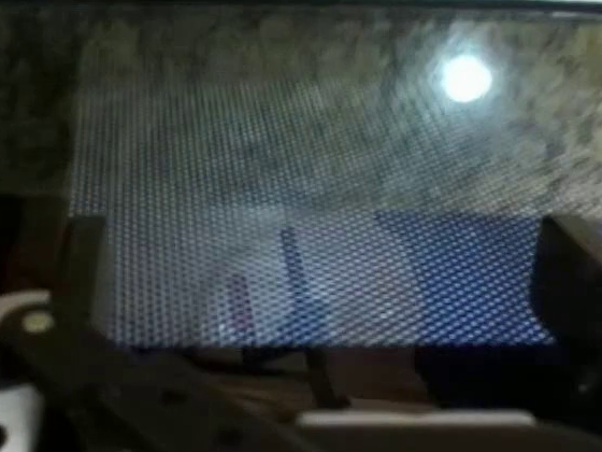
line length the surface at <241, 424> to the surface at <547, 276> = 9.5 cm
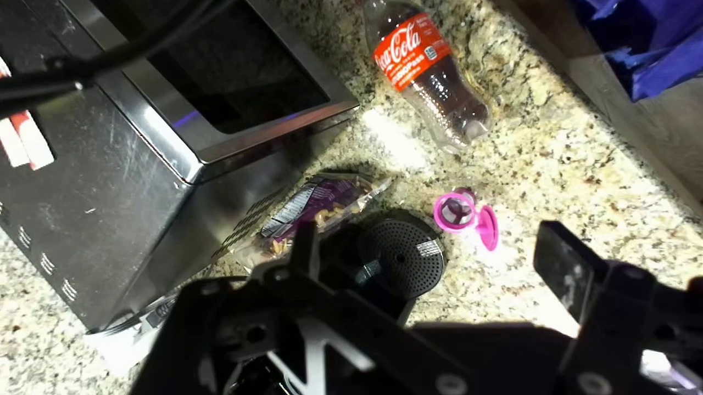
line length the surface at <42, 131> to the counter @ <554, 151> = 51.3 cm
